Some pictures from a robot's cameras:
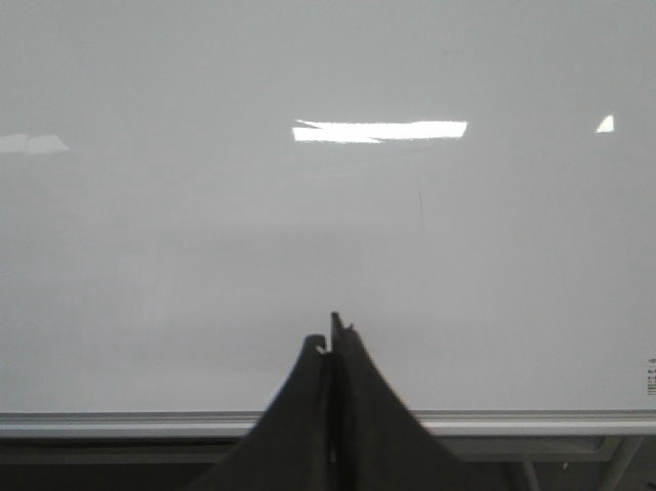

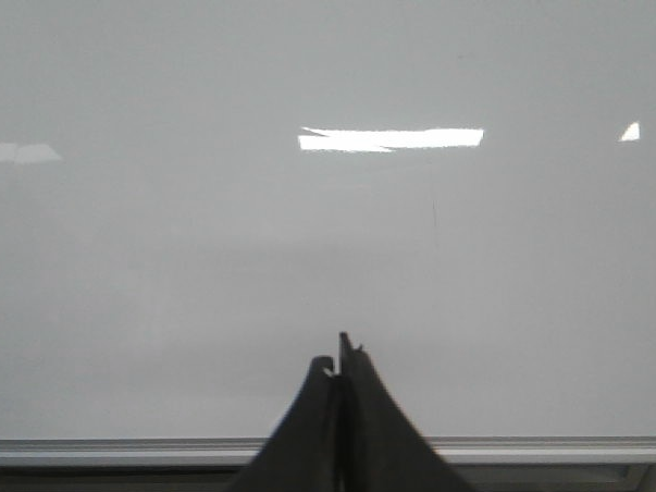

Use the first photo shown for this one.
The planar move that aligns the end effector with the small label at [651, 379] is 0.225 m to the right and 0.150 m down.
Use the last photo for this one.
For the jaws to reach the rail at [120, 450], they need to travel 0.154 m to the left, 0.195 m down and 0.208 m forward.
